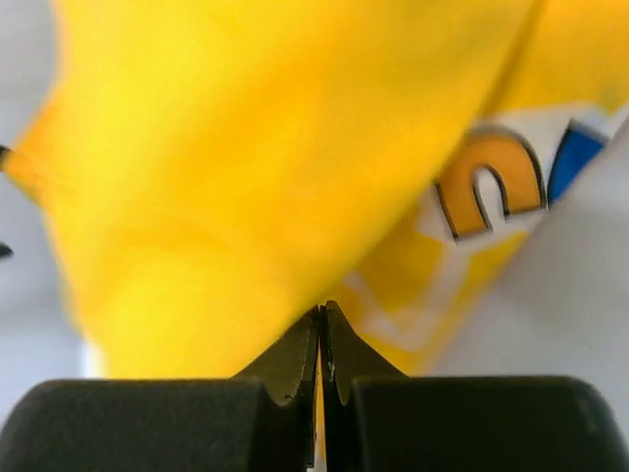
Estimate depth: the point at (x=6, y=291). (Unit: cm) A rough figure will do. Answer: 64 cm
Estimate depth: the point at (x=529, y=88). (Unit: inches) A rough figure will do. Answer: 5 in
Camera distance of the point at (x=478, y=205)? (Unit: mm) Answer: 145 mm
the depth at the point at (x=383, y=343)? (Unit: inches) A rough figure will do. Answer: 6 in
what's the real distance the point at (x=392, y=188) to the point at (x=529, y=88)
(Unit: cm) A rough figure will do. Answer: 5 cm
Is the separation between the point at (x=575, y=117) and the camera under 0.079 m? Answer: no
